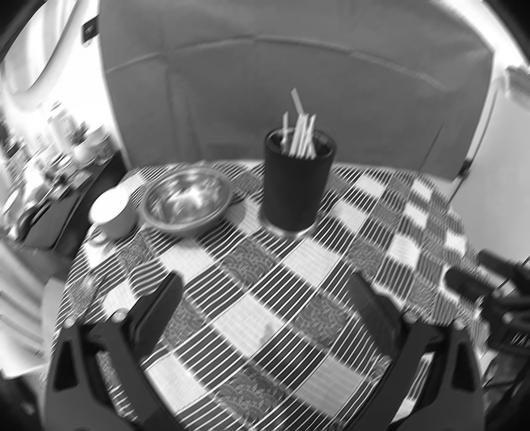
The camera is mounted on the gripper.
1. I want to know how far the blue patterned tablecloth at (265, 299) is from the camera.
Approx. 11.3 in
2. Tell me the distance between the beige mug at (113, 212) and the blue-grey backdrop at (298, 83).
Approx. 18.1 in
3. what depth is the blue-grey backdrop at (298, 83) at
Approx. 14.8 in
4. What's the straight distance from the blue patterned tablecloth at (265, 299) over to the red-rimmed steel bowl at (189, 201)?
Approx. 9.7 in
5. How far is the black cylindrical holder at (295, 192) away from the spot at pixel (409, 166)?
Approx. 19.9 in
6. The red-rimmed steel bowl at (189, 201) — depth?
Approx. 15.8 in
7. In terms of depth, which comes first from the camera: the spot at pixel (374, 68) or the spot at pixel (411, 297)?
The spot at pixel (411, 297)
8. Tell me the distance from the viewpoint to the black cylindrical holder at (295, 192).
Approx. 11.7 in
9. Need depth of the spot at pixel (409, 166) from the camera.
Approx. 21.0 in
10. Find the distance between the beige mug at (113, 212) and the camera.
Approx. 11.9 in
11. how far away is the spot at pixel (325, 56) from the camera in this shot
Approx. 12.7 in
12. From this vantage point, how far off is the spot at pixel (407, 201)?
Approx. 18.2 in
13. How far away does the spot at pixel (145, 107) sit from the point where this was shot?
Approx. 15.4 in
